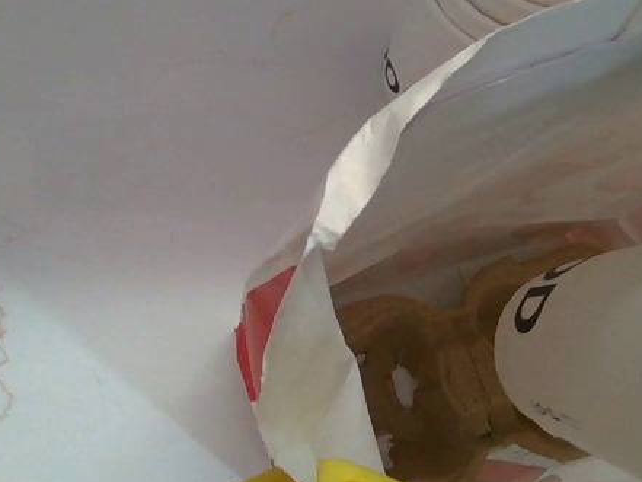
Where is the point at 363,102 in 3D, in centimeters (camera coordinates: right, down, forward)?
(2.5, -8.3, 35.1)

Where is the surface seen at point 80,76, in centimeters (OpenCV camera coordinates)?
(-13.7, -9.3, 32.8)

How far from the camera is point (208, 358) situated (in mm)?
308

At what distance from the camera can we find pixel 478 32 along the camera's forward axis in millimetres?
239

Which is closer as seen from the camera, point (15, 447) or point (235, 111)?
point (15, 447)

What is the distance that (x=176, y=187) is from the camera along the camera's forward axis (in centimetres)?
32.4

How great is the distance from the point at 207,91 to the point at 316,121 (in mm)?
66

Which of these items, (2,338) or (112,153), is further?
(112,153)

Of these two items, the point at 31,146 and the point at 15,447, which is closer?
the point at 15,447

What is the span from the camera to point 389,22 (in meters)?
0.365

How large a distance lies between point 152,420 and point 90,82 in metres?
0.192

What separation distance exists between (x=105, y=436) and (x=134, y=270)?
0.293 ft

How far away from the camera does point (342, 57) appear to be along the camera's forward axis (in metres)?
0.355

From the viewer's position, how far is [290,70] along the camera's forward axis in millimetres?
348

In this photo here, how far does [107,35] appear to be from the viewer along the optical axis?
33.5 centimetres

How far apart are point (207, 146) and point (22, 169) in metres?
0.102

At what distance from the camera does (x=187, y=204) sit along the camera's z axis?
32.3cm

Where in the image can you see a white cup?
[636, 351]
